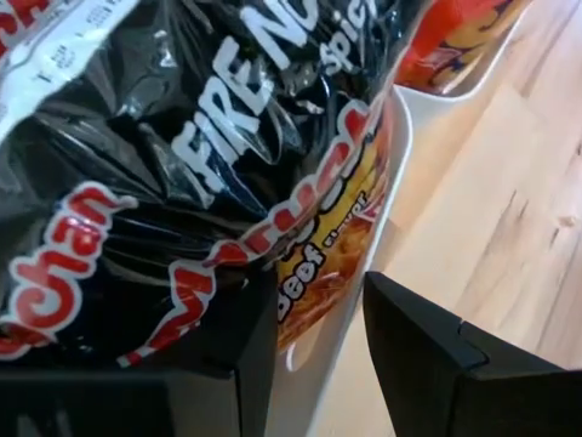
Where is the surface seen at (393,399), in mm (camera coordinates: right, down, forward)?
(22, 39, 84)

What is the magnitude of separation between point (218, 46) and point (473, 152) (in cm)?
20.3

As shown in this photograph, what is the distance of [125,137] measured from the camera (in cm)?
6.4

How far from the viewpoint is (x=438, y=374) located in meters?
0.07

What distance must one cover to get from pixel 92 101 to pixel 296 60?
0.118ft

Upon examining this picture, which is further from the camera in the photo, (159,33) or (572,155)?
(572,155)

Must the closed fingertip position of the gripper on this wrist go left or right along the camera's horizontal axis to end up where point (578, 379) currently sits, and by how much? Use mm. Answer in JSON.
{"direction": "right", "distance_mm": 20}

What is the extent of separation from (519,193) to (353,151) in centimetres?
19.2

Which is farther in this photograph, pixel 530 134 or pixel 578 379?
pixel 530 134

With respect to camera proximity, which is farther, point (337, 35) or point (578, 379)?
point (337, 35)

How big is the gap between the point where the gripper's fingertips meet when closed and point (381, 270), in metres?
0.09

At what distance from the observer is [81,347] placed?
68 mm

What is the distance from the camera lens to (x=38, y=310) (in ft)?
0.20

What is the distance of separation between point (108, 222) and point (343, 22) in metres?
0.06

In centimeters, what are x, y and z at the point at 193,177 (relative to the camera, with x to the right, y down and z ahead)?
(-1.7, -0.7, 6.8)

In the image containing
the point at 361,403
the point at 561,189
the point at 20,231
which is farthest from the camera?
the point at 561,189

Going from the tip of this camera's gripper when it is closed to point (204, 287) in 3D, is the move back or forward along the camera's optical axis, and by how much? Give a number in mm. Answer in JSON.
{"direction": "back", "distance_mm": 33}

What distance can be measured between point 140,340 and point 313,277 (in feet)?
0.14

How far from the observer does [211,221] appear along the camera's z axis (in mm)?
71

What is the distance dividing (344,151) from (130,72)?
0.04 meters

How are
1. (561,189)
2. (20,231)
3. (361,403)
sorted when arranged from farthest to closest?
(561,189), (361,403), (20,231)

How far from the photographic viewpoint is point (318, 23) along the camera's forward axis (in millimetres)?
74

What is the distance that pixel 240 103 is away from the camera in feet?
0.23

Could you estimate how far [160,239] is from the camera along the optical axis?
6.8 centimetres

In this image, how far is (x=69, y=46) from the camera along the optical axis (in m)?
0.06

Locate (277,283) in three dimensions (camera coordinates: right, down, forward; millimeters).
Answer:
(-3, 16, 94)

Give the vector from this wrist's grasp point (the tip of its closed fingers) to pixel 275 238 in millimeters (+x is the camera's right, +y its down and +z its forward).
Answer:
(-11, -16, -30)
